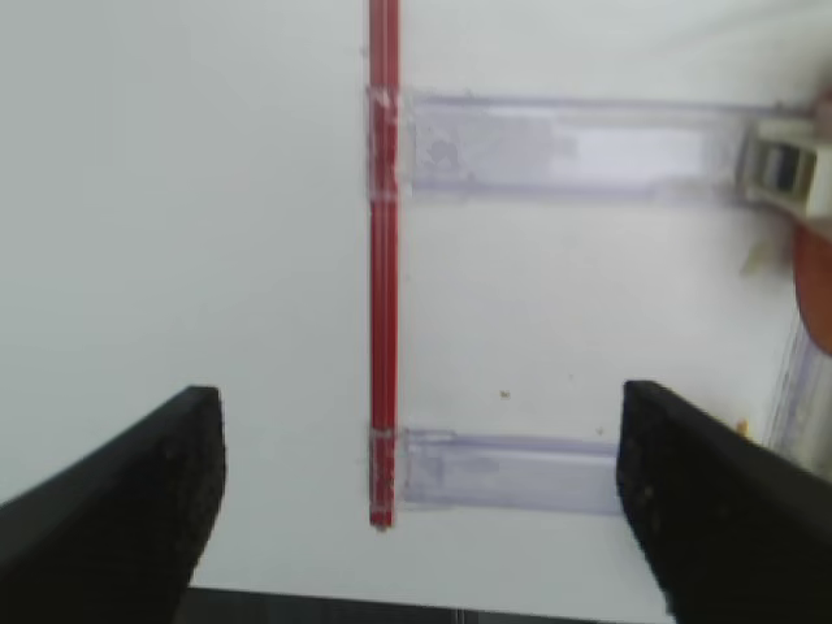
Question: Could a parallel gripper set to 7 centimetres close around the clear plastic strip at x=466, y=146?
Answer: Yep

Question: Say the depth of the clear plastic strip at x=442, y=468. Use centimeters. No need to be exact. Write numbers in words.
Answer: Twenty-eight centimetres

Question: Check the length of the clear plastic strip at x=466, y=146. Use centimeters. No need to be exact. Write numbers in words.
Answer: Twelve centimetres

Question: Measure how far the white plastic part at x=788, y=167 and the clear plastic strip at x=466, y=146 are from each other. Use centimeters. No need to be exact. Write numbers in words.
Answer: Ten centimetres

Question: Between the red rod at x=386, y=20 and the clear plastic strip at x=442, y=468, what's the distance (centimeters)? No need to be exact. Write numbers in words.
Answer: Nineteen centimetres

